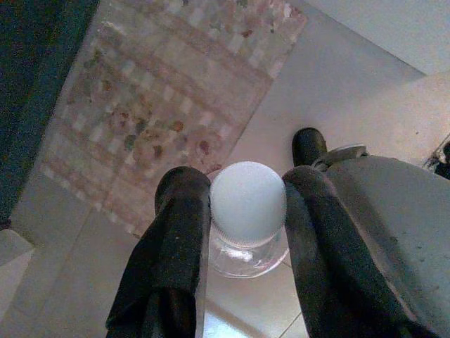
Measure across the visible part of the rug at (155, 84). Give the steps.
Real size ≈ 40.3 cm
Edges: (87, 43), (239, 136)
Apparent size = √((239 - 87)² + (136 - 43)²) = 178 px
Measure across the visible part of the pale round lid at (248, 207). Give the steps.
Real size ≈ 2.7 cm
Edges: (248, 161), (248, 242)
Apparent size = 242 - 161 = 81 px
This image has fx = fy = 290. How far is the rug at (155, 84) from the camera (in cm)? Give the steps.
Depth = focal length × real size / apparent size = 290 × 40.3 / 178 = 65.7 cm
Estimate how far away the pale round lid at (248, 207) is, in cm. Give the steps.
Depth = focal length × real size / apparent size = 290 × 2.7 / 81 = 9.7 cm
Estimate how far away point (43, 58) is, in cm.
58.0
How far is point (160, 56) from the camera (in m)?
0.63
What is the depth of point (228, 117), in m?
0.63
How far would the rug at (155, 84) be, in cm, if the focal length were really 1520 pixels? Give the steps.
Depth = focal length × real size / apparent size = 1520 × 40.3 / 178 = 344.1 cm
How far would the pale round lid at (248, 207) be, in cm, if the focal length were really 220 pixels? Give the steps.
Depth = focal length × real size / apparent size = 220 × 2.7 / 81 = 7.3 cm
